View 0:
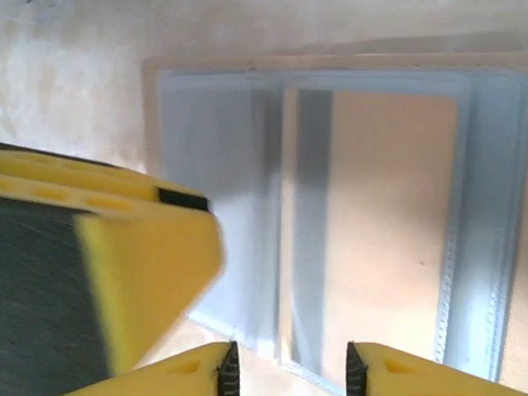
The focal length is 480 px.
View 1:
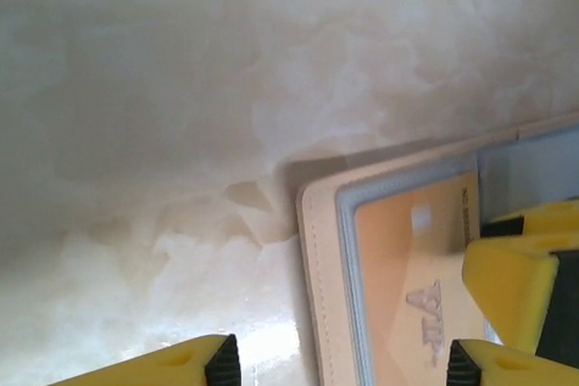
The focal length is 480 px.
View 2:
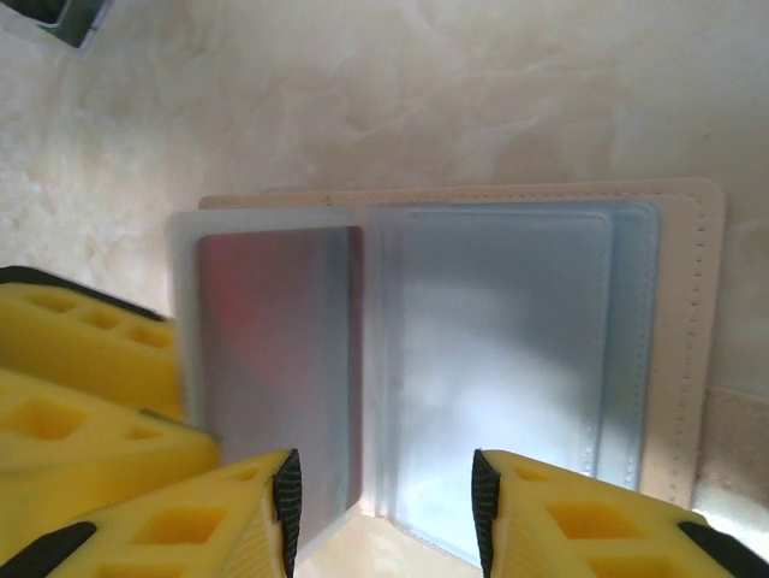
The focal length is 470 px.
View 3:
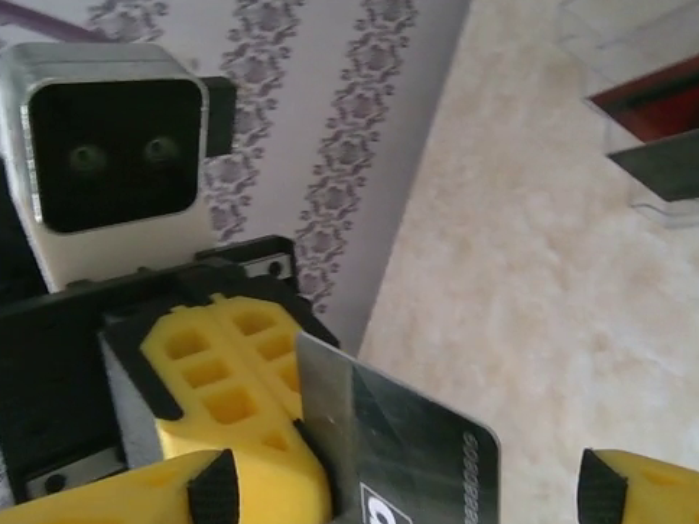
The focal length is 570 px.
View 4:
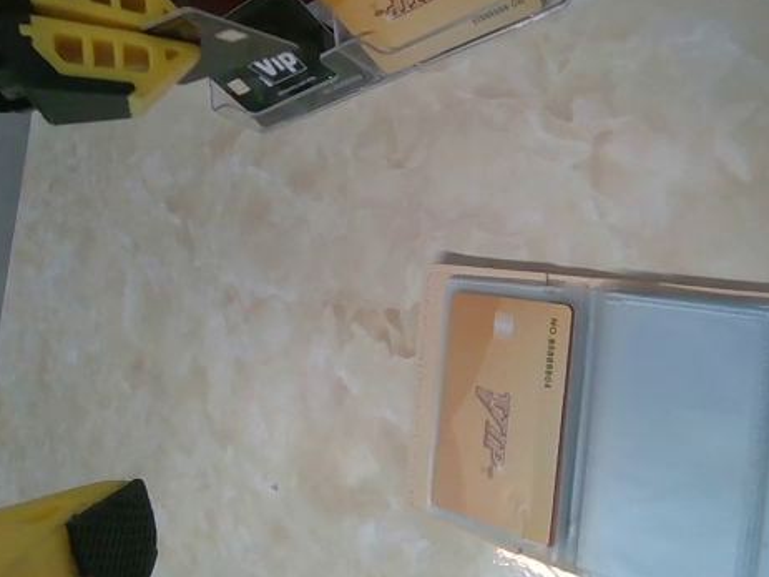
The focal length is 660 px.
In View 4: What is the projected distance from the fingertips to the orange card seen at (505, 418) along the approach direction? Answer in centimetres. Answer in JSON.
{"result_cm": 12.6}
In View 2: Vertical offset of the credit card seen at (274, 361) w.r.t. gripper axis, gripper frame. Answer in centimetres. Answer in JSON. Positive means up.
{"up_cm": 0.9}
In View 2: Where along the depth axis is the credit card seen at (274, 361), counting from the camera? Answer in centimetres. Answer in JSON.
{"result_cm": 11.2}
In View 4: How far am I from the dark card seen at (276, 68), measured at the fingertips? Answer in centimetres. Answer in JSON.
{"result_cm": 27.7}
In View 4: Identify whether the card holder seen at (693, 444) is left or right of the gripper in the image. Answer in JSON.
{"result": "right"}
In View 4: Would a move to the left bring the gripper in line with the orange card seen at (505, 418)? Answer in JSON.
{"result": false}
